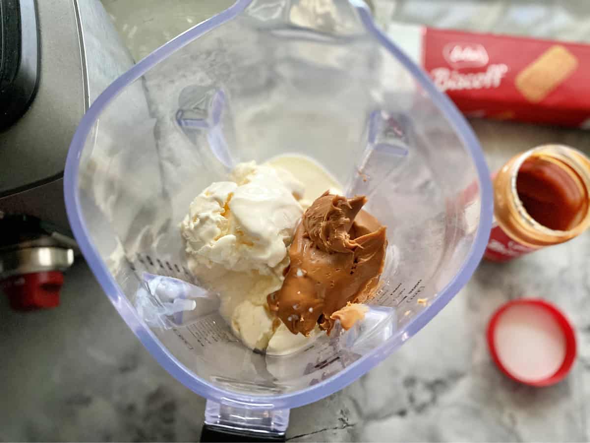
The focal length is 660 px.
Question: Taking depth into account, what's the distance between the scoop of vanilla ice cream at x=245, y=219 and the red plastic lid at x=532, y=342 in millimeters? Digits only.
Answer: 240

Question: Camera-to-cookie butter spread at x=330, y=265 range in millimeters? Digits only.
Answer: 363

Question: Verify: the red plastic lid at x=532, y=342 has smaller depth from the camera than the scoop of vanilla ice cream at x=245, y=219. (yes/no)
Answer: no

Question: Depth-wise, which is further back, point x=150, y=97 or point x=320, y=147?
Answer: point x=320, y=147

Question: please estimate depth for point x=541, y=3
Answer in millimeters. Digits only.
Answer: 581

